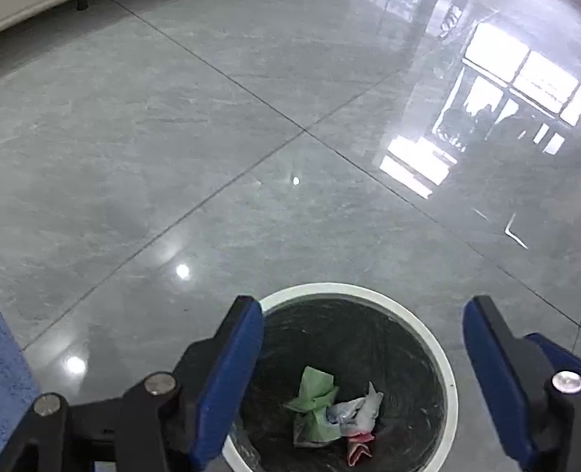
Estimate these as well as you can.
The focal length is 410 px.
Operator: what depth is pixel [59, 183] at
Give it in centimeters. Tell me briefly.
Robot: It's 78.9cm away.
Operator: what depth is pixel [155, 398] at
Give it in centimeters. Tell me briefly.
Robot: It's 8.1cm away.
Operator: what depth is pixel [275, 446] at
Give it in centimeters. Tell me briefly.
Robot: It's 48.6cm away.
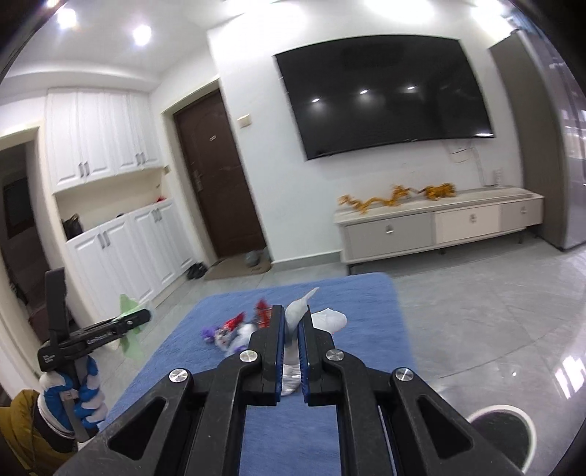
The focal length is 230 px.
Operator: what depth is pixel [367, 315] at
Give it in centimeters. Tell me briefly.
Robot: It's 43.5cm away.
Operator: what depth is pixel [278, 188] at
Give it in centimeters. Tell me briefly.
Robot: It's 166.7cm away.
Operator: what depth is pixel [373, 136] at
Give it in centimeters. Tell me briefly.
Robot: It's 130.0cm away.
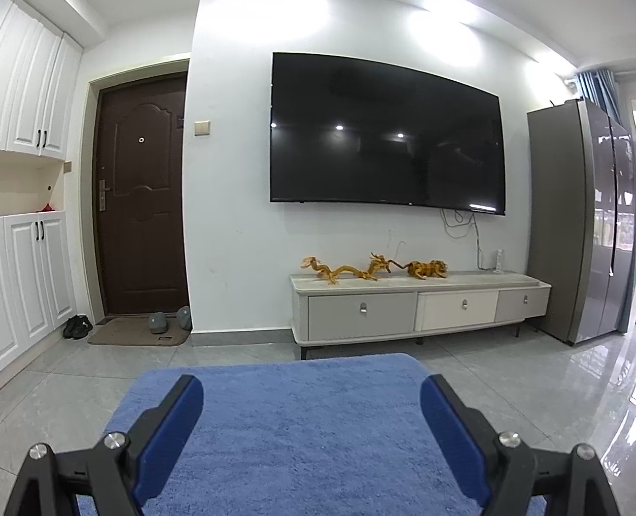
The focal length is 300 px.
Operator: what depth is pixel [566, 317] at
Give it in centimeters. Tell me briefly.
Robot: It's 160.5cm away.
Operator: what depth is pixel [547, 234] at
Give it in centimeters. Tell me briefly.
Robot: It's 180.9cm away.
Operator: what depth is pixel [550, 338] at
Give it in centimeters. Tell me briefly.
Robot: It's 171.7cm away.
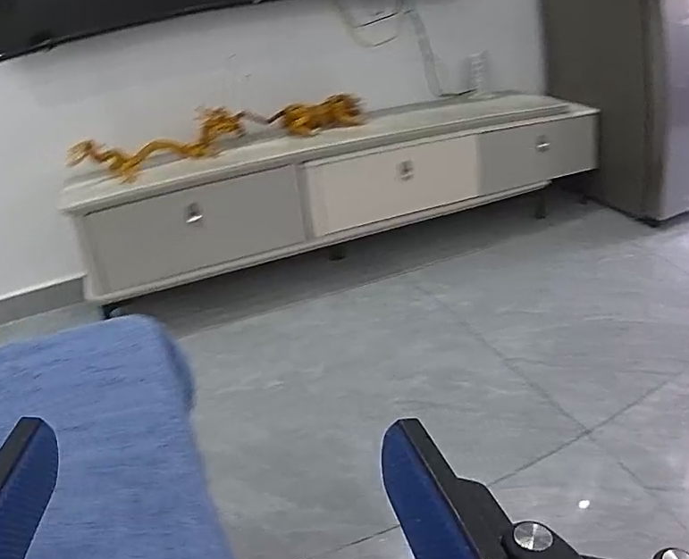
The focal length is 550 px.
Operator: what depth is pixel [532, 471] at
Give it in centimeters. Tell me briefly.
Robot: It's 94.1cm away.
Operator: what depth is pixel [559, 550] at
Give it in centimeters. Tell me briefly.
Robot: It's 7.7cm away.
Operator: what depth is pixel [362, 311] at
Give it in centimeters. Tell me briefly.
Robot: It's 149.1cm away.
